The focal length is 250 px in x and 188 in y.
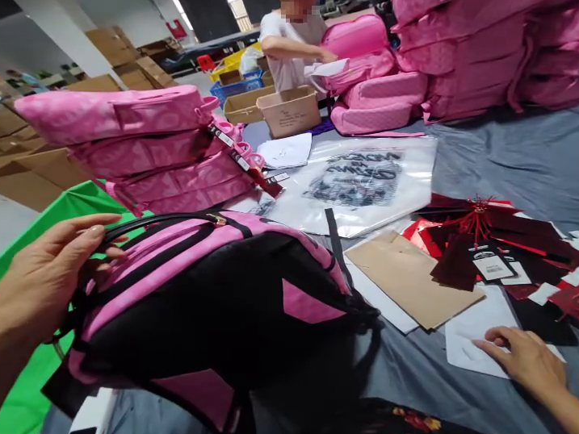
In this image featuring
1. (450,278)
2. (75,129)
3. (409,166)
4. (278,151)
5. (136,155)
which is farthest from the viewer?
(278,151)

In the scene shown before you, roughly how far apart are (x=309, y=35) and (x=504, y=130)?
1037 mm

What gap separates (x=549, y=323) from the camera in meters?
0.494

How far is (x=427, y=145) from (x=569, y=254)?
602mm

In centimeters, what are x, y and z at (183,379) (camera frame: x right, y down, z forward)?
(-10.5, 21.5, 27.4)

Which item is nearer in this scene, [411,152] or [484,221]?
[484,221]

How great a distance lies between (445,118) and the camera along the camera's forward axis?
102.9 cm

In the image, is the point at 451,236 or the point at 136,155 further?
the point at 136,155

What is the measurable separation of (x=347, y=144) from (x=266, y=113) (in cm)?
43.7

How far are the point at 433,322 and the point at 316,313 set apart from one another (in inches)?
12.83

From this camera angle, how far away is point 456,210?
0.704 meters

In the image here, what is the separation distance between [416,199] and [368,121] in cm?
55.5

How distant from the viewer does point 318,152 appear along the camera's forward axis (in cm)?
108.8

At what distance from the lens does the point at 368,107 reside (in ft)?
3.412

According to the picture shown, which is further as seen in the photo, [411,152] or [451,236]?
[411,152]

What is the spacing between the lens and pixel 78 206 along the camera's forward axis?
2.365 metres

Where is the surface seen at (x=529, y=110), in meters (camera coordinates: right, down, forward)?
(0.968, -0.571, 0.963)

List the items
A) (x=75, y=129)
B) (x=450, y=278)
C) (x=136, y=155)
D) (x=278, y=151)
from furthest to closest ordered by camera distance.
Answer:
1. (x=278, y=151)
2. (x=136, y=155)
3. (x=75, y=129)
4. (x=450, y=278)

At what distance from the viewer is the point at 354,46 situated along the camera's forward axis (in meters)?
1.025

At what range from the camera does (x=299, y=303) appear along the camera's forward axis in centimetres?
34.1

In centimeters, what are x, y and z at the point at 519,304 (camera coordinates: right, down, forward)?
(46.3, 23.1, 52.6)

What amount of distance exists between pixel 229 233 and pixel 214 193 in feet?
2.392

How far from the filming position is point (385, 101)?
3.373 feet
